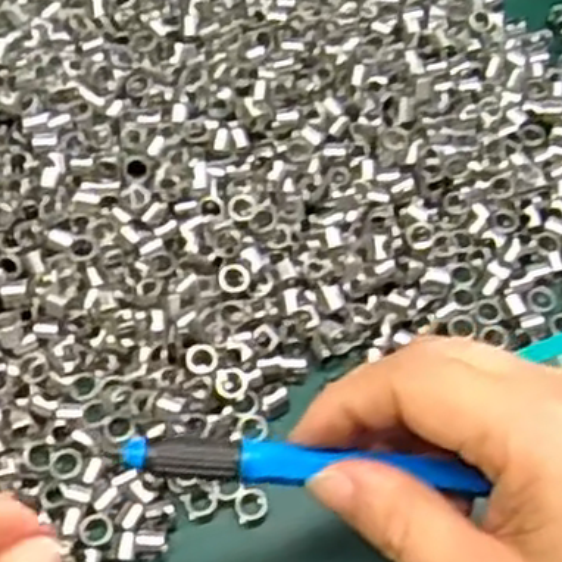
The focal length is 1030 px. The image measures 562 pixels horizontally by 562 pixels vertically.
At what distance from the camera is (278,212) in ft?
1.242

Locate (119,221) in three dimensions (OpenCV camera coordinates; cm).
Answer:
(-5.8, -2.2, 38.3)

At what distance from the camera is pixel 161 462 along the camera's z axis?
0.256 meters

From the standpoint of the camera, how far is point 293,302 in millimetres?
365

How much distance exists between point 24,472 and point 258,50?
0.614 ft

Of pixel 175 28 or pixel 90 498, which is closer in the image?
pixel 90 498

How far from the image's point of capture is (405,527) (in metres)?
0.243

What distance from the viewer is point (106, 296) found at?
1.214 ft

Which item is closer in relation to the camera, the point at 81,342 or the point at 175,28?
the point at 81,342

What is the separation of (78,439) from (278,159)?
12.3 centimetres

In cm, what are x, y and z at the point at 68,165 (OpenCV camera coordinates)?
(-7.8, -4.3, 39.1)

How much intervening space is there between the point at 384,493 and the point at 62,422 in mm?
142

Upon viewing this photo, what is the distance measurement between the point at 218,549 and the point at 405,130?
17.3cm

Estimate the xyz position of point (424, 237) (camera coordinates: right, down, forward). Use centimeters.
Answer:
(5.4, -1.6, 37.9)

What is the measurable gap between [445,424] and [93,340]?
16.9 cm

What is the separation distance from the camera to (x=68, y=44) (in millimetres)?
415

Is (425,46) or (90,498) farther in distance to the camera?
(425,46)

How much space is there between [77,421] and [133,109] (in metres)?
0.123

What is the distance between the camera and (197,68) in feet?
1.359

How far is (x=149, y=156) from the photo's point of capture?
0.389 meters

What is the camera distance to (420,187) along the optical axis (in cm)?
39.0
